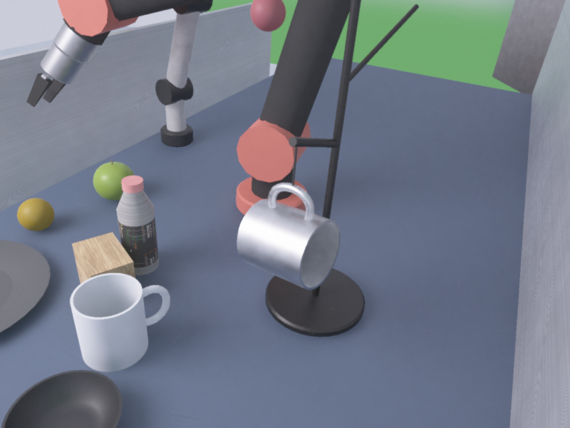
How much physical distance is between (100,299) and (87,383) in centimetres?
11.0

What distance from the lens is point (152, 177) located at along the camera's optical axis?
1007mm

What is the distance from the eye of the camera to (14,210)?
2.840ft

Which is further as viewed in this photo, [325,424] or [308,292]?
[308,292]

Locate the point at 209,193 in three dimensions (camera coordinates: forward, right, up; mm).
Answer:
(968, -154, 42)

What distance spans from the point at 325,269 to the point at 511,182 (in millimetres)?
733

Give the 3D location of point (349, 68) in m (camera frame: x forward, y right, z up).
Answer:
(0.527, 0.072, 0.162)

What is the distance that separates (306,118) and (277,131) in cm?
6.1

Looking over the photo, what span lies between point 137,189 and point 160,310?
6.93 inches

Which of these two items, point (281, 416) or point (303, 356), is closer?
point (281, 416)

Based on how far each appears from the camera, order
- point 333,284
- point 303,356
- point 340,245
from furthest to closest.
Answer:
point 340,245 → point 333,284 → point 303,356

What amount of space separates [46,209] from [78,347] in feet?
0.960

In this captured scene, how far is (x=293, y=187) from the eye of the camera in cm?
52.9

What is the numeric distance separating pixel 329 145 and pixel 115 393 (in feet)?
1.222

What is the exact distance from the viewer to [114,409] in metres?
0.519

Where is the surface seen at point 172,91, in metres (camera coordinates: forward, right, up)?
(1.068, -0.256, 0.277)

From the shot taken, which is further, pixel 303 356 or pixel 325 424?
pixel 303 356

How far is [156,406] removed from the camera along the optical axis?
1.795ft

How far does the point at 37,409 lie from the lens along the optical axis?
0.519 metres

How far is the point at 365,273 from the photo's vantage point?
2.568 feet

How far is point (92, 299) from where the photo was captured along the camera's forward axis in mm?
605

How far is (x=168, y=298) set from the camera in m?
0.623

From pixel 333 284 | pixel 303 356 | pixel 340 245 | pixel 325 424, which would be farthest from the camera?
pixel 340 245
